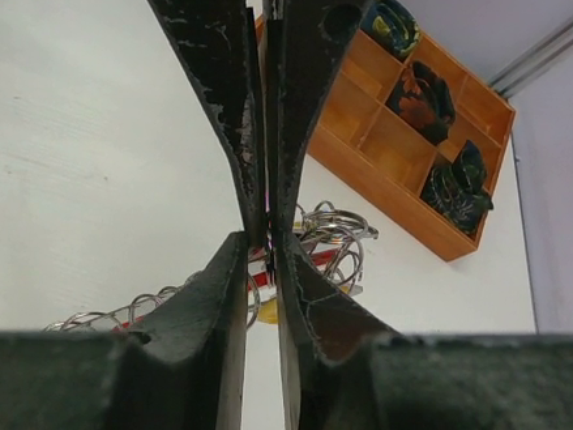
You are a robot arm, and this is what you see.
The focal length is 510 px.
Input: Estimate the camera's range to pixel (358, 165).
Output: About 0.550 meters
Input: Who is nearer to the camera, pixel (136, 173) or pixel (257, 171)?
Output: Pixel (257, 171)
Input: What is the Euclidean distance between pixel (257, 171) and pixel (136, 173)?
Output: About 0.367 meters
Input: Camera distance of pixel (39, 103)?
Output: About 0.451 meters
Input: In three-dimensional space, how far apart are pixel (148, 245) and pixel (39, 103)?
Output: About 0.164 meters
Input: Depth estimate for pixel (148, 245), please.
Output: About 0.449 meters
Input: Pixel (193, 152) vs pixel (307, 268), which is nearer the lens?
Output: Pixel (307, 268)
